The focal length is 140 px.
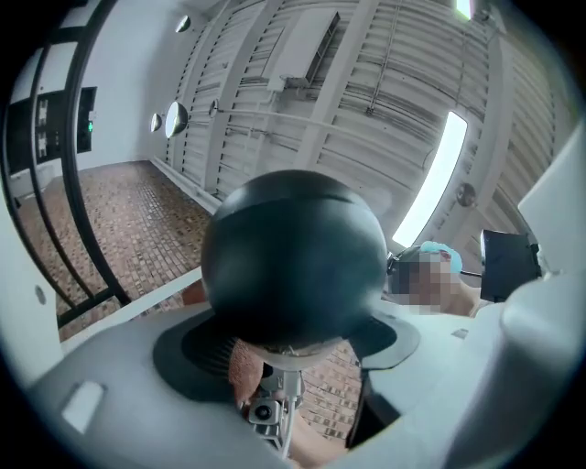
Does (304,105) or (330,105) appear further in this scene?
(304,105)

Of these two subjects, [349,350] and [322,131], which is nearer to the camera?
[349,350]

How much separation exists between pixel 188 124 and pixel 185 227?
333.0 centimetres

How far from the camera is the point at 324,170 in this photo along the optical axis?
1.644 meters

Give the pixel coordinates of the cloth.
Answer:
(242, 371)

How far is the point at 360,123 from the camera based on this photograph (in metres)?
1.253

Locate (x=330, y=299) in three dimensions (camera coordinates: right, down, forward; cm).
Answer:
(2.2, 4.0, 7.4)

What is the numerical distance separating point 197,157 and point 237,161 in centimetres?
154.2

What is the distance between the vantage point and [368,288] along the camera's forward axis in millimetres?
81

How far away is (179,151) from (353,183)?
4.416m

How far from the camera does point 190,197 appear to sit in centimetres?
220.4

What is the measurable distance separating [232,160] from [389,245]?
9.397 ft

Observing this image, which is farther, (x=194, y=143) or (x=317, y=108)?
(x=194, y=143)

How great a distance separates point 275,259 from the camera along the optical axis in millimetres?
72

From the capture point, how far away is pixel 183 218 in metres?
1.670

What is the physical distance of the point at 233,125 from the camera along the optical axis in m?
2.004

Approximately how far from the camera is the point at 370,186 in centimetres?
145.2

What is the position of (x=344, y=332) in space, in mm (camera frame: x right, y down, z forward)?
(38, 75, 85)
